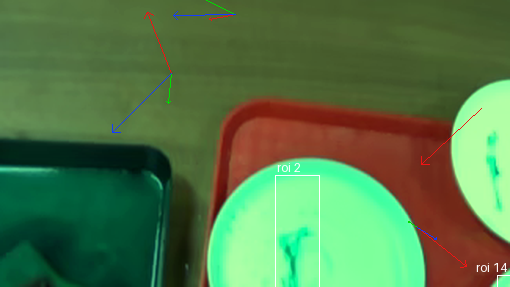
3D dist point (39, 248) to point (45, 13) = 9.7 inches
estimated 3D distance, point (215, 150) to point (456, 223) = 9.5 inches
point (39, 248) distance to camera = 16.9 inches
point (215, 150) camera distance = 19.2 inches
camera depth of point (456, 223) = 18.7 inches
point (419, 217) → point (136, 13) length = 14.2 inches
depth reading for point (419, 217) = 18.7 inches
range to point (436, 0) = 24.4 inches
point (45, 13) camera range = 21.4 inches
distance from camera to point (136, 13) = 21.9 inches
